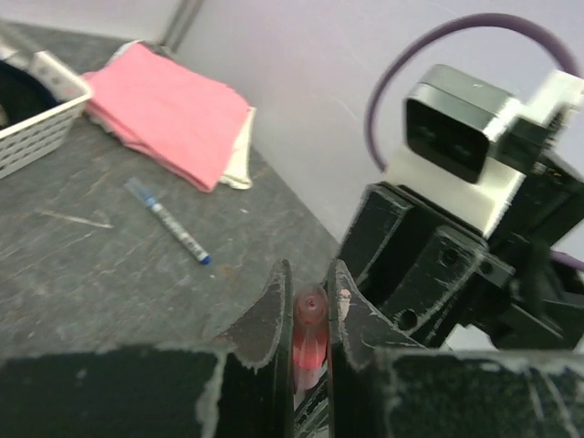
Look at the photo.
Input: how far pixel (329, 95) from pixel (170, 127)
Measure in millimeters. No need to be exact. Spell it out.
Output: Two hundred seventy-seven millimetres.
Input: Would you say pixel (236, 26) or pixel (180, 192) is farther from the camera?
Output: Pixel (236, 26).
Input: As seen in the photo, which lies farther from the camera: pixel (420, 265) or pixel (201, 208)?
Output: Pixel (201, 208).
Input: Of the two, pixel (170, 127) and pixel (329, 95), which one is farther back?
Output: Pixel (329, 95).
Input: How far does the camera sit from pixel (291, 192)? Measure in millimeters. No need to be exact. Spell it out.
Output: Seven hundred seven millimetres.
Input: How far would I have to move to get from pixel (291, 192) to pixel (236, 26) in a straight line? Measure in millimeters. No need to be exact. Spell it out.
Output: Three hundred twenty-two millimetres.
